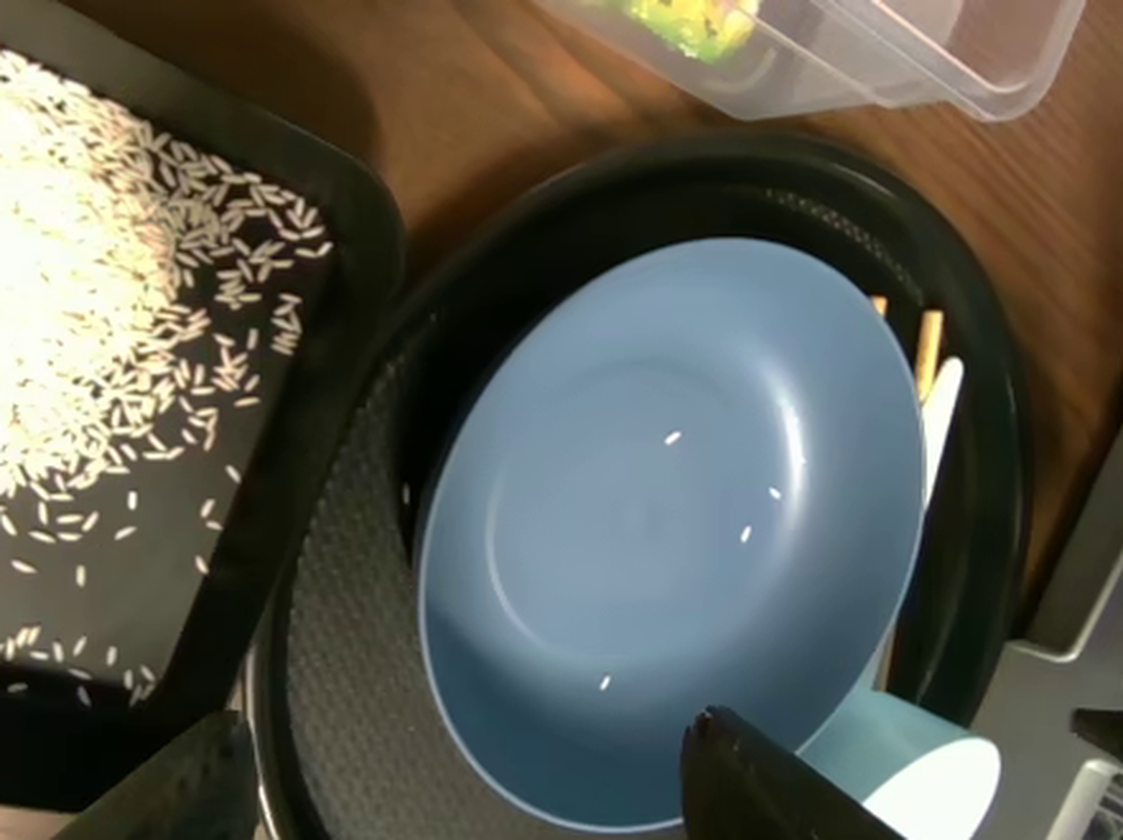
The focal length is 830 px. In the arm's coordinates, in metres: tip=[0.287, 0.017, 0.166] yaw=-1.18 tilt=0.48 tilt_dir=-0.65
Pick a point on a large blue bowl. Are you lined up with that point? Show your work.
Large blue bowl: at (678, 497)
Spot straight below the gripper: (232, 454)
Offset right in the image: about 0.165 m
Offset up in the image: about -0.028 m
Image right, in the arm's axes = (cos(yaw), sin(yaw)) = (cos(-1.18), sin(-1.18)) = (0.381, -0.925)
Image up, in the arm's axes = (-sin(yaw), cos(yaw)) = (0.925, 0.381)
Move = offset right * image right + offset up * image up = 0.165 * (0.381, -0.925) + (-0.028) * (0.925, 0.381) = (0.037, -0.163) m
New position = tip + move = (0.287, 0.017) + (0.037, -0.163) = (0.324, -0.146) m
Length of the move = sqrt(0.037^2 + (-0.163)^2) = 0.167 m
Lined up (within 0.02 m)? 0.167 >= 0.02, so no
